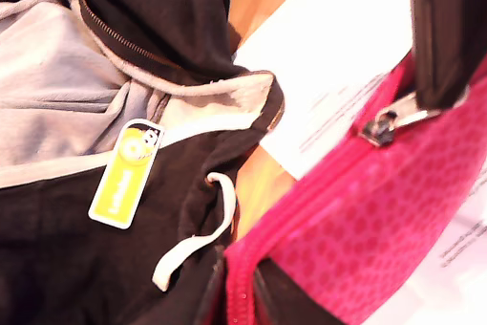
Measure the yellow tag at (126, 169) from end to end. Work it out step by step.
Actual span ≈ 10.1 cm
Edge pixels: (107, 224), (145, 120)
Span in the image = √((145 - 107)² + (224 - 120)²) = 111 px
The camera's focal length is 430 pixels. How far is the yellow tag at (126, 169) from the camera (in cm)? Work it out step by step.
Depth = focal length × actual span / span in the image = 430 × 10.1 / 111 = 39.1 cm
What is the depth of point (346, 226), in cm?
13.6
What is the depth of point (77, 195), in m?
0.365
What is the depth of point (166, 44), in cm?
39.1
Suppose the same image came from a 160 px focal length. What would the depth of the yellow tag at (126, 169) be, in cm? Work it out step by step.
Depth = focal length × actual span / span in the image = 160 × 10.1 / 111 = 14.6 cm
